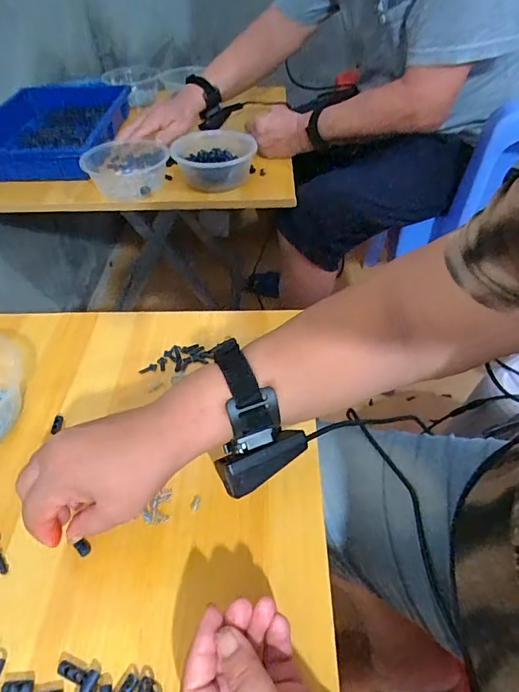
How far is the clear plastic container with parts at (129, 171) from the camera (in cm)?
76.8
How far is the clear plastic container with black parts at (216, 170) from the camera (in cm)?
76.7
